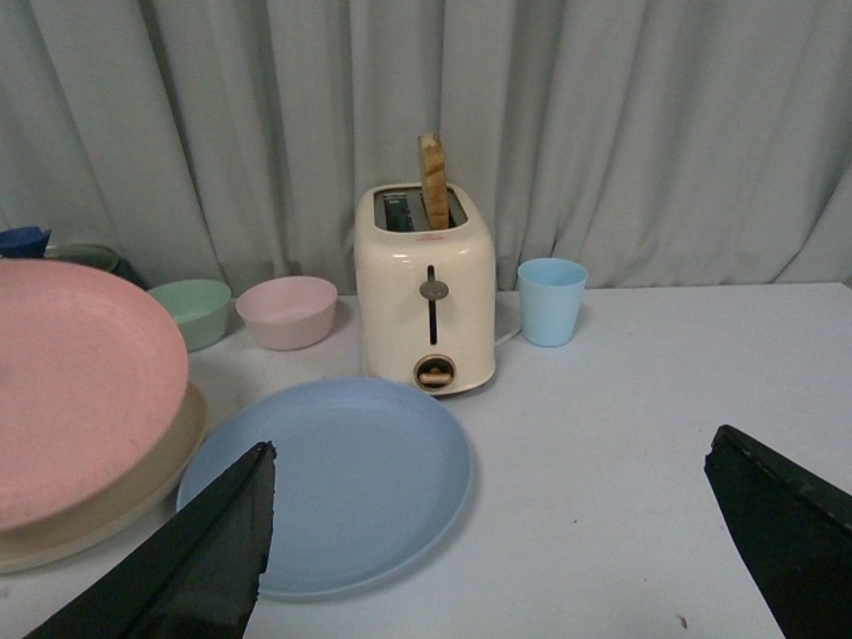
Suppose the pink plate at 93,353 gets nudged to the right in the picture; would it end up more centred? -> yes
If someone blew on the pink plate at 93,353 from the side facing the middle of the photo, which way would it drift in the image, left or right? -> left
